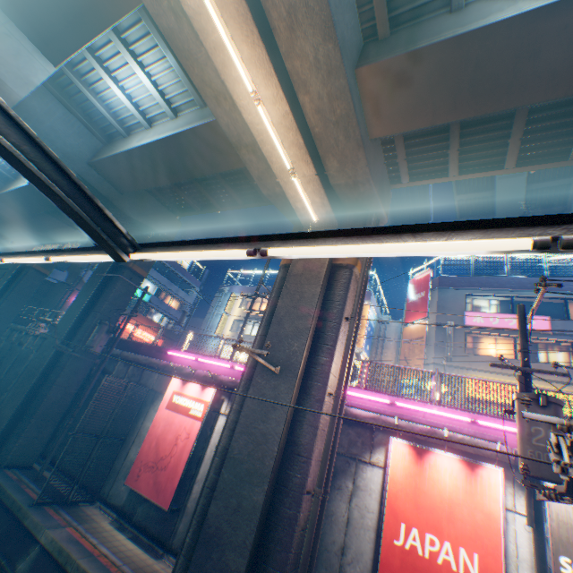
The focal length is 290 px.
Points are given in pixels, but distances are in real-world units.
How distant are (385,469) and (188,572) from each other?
589cm

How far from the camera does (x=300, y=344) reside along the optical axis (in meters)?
9.12

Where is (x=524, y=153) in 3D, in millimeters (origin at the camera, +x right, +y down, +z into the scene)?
(8316, -4652, 10023)

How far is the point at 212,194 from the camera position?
55.1ft

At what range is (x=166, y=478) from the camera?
35.6 feet

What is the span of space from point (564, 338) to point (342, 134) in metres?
19.1

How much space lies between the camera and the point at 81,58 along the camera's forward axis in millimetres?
11594

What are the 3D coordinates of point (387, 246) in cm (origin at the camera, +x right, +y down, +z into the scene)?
(81, -32, 231)

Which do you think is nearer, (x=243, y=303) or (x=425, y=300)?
(x=425, y=300)

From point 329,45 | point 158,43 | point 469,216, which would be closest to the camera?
point 329,45

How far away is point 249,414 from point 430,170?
11542mm

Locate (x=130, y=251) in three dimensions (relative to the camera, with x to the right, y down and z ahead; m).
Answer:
(-2.23, -0.50, 4.08)

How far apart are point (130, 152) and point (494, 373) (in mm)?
23742

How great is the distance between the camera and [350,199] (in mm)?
11102

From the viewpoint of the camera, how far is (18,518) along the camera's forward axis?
33.6 ft

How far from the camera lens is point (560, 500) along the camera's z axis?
4805 millimetres

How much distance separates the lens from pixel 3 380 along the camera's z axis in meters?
21.0

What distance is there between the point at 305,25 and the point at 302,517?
12004mm

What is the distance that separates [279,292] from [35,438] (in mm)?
13989

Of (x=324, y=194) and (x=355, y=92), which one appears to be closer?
(x=355, y=92)

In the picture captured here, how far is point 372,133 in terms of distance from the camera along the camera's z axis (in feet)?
30.1

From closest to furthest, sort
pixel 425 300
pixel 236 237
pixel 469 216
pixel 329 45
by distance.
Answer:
pixel 236 237 → pixel 329 45 → pixel 425 300 → pixel 469 216

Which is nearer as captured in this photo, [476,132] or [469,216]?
[476,132]
